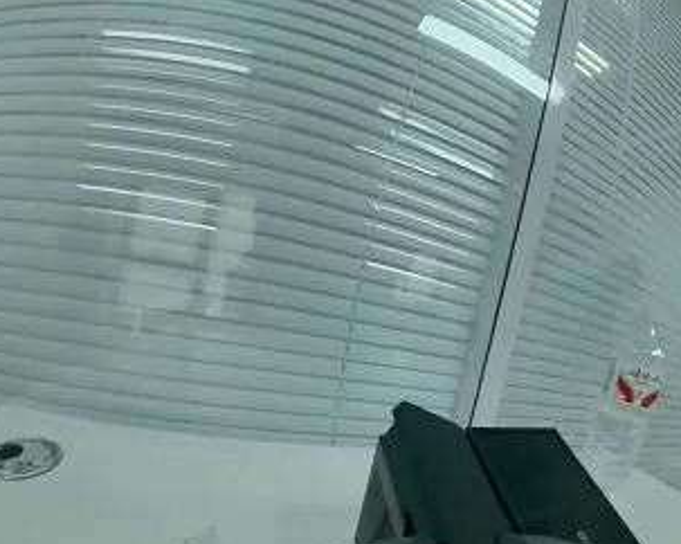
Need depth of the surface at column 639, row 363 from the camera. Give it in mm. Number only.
253
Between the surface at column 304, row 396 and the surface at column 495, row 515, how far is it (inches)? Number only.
11.9
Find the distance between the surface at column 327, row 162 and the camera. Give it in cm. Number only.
38.4
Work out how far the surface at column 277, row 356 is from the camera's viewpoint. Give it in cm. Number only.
37.1
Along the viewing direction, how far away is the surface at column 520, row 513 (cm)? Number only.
9.1
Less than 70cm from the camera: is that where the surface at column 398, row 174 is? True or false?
True
